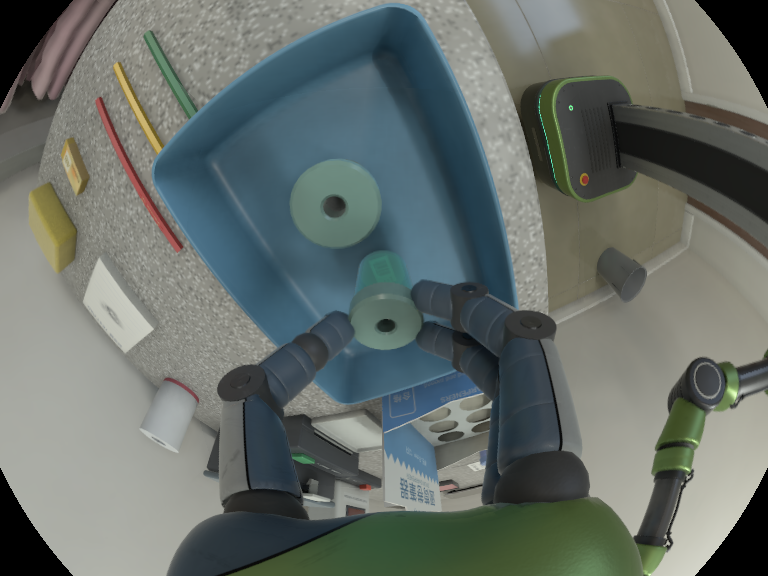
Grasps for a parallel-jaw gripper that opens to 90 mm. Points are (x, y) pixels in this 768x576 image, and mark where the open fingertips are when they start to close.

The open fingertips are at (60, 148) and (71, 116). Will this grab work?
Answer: No

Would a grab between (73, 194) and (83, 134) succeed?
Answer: Yes

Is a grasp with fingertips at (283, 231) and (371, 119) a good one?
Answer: Yes

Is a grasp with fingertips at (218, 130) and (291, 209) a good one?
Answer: No

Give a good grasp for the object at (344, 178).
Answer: [[288, 170], [393, 216]]

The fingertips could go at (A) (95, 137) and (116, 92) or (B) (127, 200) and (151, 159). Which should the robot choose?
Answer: B

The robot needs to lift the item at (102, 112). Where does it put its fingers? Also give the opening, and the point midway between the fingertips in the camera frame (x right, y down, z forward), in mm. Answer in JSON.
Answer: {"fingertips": [[125, 177], [138, 156]], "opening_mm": 27, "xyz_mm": [-201, -96, 114]}

